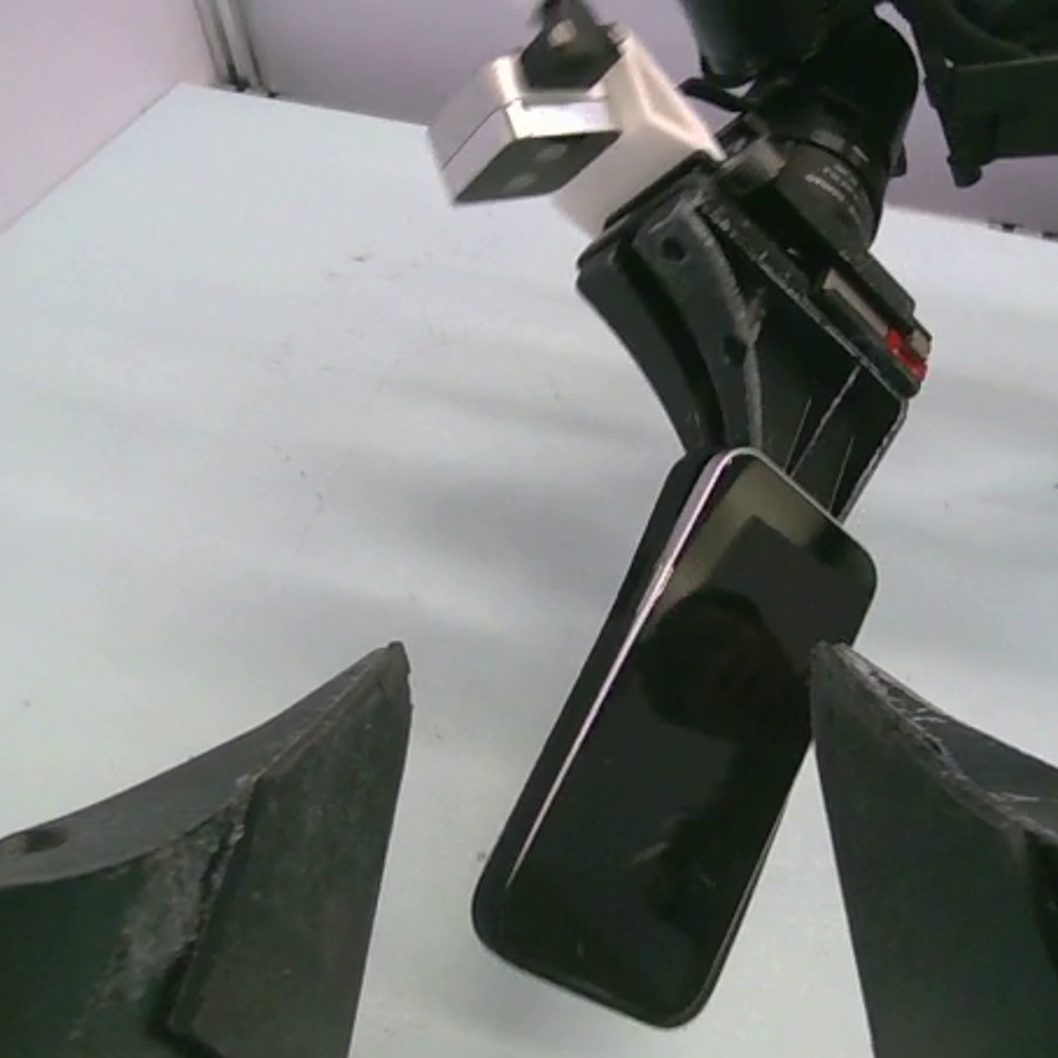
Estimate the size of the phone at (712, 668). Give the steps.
Real size: about 14.5 cm
Edge pixels: (572, 988), (794, 483)
Size in pixels = sqrt((794 - 572)^2 + (988 - 483)^2) = 552 px
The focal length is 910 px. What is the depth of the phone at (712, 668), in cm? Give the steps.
Distance from the camera = focal length * real size / size in pixels = 910 * 14.5 / 552 = 23.9 cm
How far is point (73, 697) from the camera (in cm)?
40.2
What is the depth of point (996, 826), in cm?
8.1
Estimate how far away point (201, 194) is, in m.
0.653
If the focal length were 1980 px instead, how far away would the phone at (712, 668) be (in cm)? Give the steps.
Distance from the camera = focal length * real size / size in pixels = 1980 * 14.5 / 552 = 52.0 cm
